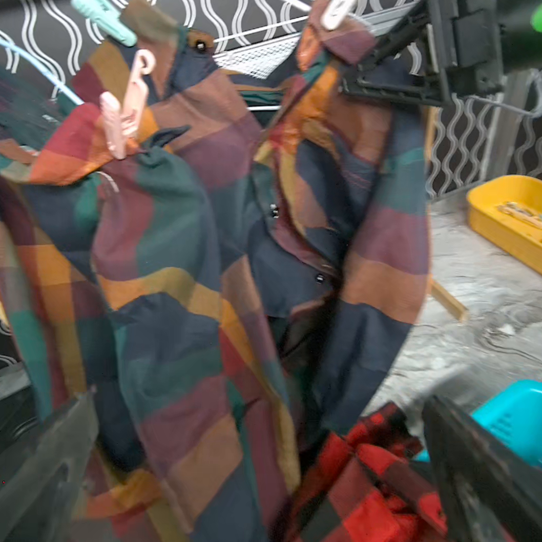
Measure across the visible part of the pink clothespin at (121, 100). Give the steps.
Physical size ~ 3.0 cm
Opposite edges: (101, 94), (144, 108)
Size in pixels = sqrt((144 - 101)**2 + (108 - 94)**2) = 45 px
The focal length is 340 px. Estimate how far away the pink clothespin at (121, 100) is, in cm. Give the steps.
Distance from the camera = focal length * physical size / size in pixels = 340 * 3.0 / 45 = 22.7 cm
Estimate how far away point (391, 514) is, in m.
0.268
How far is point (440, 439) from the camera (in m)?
0.088
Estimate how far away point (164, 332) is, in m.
0.266
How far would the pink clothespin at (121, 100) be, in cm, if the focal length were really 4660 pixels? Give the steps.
Distance from the camera = focal length * physical size / size in pixels = 4660 * 3.0 / 45 = 310.7 cm
